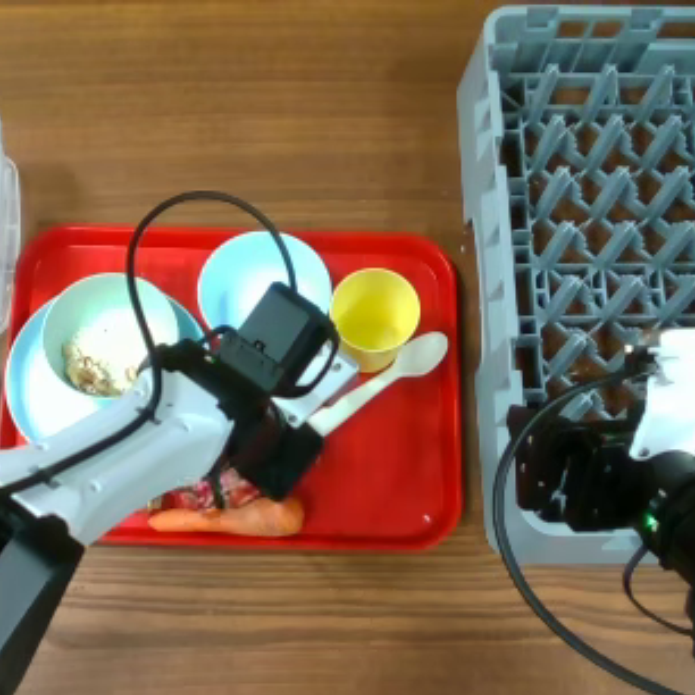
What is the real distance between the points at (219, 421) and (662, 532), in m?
0.264
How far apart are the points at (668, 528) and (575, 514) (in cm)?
6.1
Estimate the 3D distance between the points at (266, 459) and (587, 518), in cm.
24.1
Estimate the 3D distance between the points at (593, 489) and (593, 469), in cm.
1.5
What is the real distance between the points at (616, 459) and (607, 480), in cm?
1.5
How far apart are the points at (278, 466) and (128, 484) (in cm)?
28.9
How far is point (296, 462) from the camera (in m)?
0.805
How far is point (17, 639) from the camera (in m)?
0.448
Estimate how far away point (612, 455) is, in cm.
62.9
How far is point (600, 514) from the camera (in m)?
0.650
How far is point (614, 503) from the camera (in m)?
0.645
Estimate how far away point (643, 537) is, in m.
0.621
